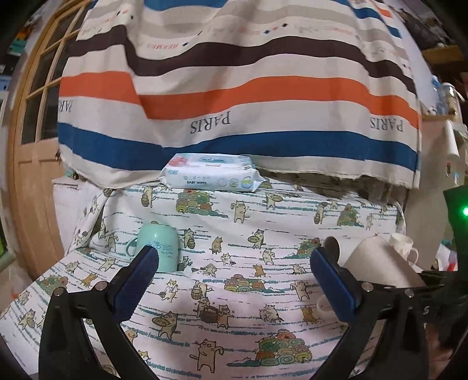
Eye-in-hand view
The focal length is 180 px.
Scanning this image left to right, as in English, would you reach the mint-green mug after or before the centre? before
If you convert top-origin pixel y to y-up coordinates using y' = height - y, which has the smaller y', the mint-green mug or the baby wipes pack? the mint-green mug
